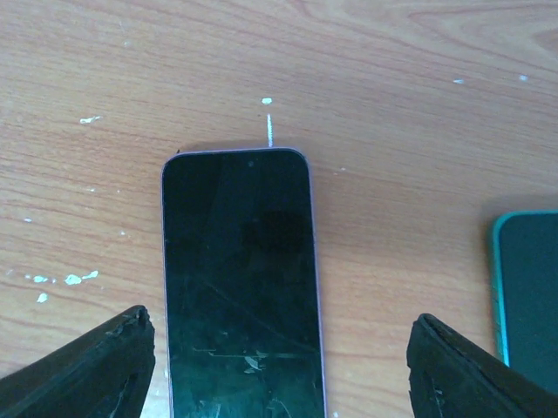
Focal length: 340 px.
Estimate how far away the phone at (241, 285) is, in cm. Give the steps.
True span ≈ 7.0 cm
Edges: (166, 290), (317, 281)
Apparent span = √((317 − 166)² + (290 − 281)²) = 151 px
Depth = focal length × true span / apparent span = 340 × 7.0 / 151 = 15.8 cm
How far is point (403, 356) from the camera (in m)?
0.165
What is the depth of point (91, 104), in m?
0.172
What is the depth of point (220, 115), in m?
0.173
